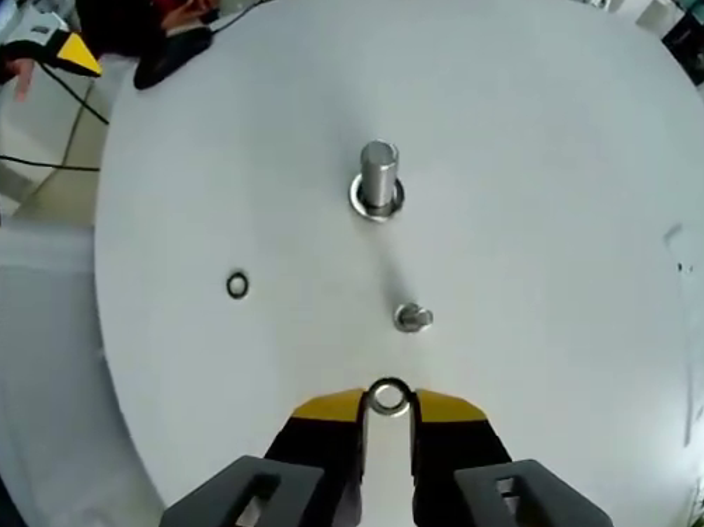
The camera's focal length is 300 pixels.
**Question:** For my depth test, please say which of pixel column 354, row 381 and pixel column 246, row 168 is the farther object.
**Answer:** Pixel column 246, row 168.

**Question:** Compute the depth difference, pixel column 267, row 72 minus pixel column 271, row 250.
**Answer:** Approx. 33 mm.

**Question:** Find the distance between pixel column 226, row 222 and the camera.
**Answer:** Approx. 208 mm.

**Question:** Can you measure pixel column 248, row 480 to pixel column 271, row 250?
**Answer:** Approx. 163 mm.

